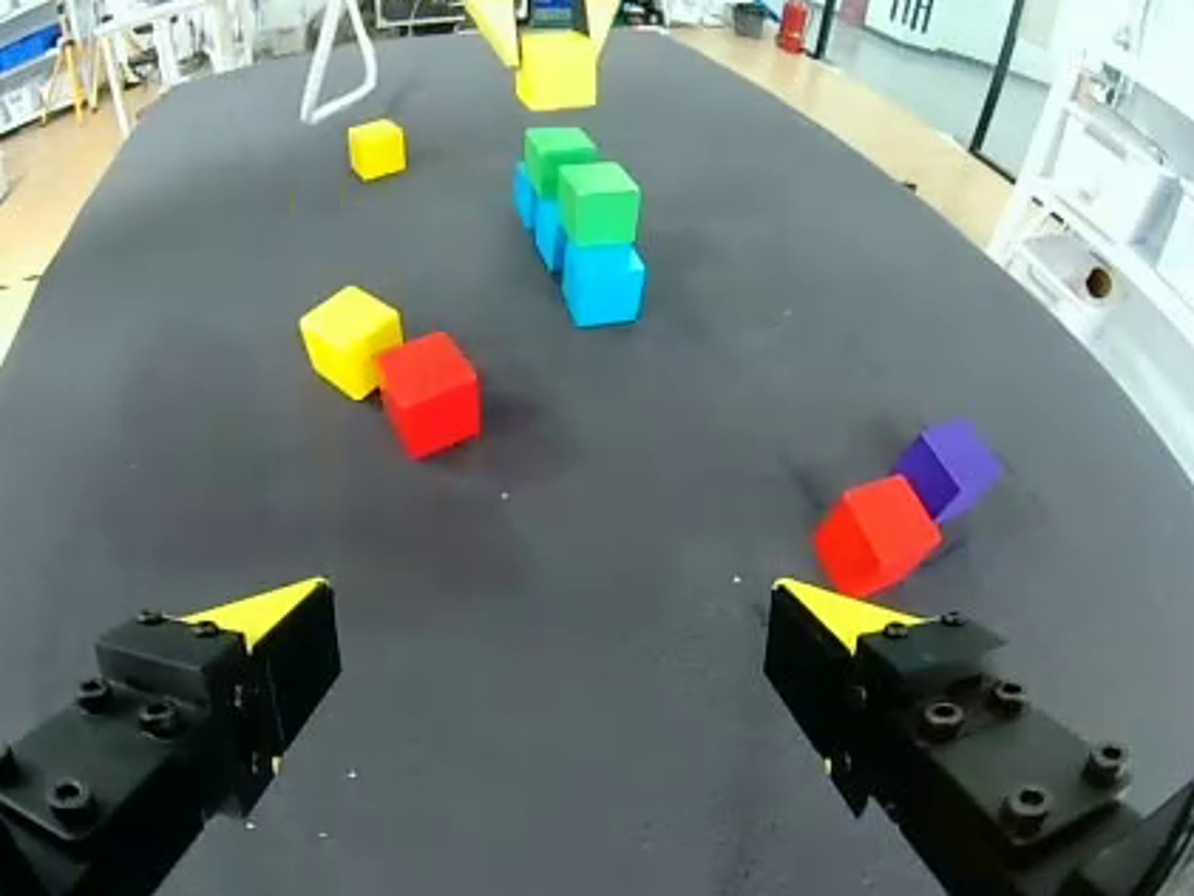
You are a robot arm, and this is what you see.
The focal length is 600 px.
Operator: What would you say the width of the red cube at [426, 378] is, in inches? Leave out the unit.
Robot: 1.3
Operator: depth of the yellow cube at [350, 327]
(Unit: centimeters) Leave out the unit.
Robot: 22.2
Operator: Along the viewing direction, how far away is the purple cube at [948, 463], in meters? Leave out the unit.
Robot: 0.194
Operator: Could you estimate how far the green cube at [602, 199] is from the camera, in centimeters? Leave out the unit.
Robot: 25.0
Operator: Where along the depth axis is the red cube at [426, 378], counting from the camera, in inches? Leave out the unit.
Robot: 8.1
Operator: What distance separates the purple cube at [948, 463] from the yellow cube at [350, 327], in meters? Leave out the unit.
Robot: 0.236
